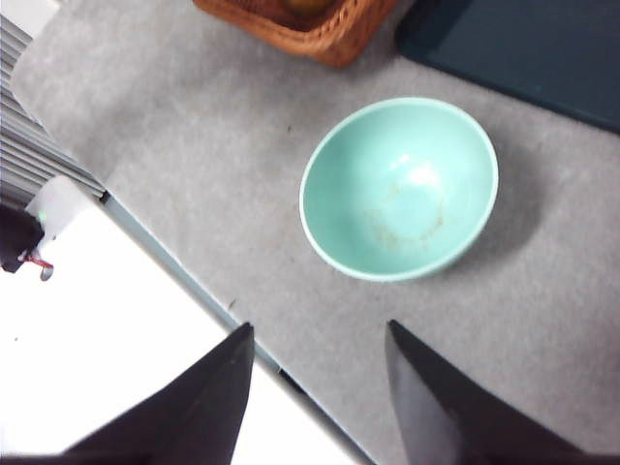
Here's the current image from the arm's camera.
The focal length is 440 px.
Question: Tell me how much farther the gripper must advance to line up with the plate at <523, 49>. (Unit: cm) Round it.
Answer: 23

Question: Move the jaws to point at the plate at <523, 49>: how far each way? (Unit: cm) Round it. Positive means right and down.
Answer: [15, -8]

